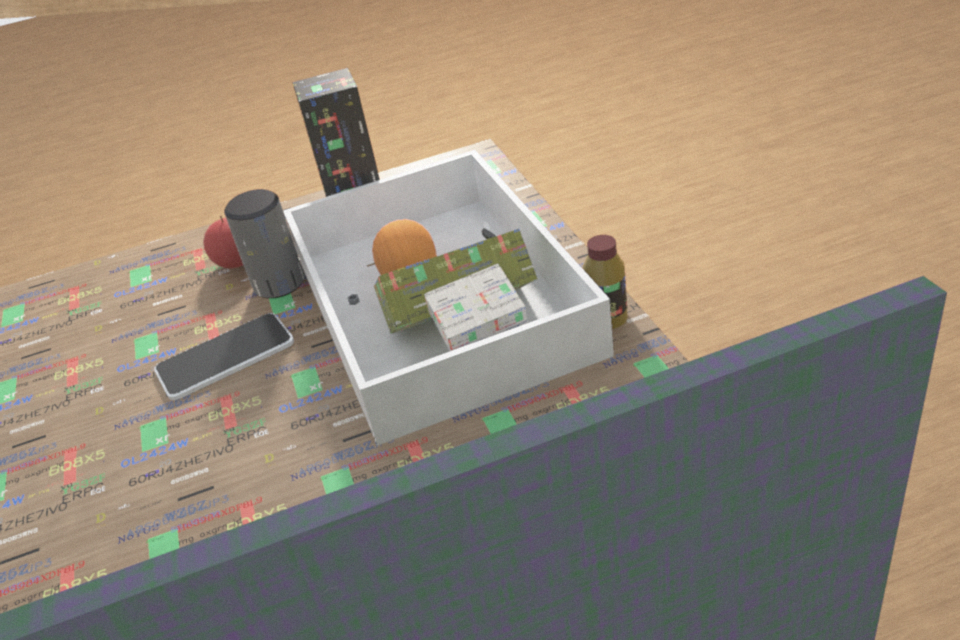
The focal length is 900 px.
* **the phone at [222, 356] camera distance (inches):** 40.5
* **the box at [476, 308] range from camera (inches):** 35.7
* **deeper of the point at [382, 396] and the point at [43, 225]:** point at [43, 225]
* **z offset the point at [726, 268] from the point at [456, 218] (inches):** 40.1
* **camera depth of the point at [176, 272] (inches):** 47.3
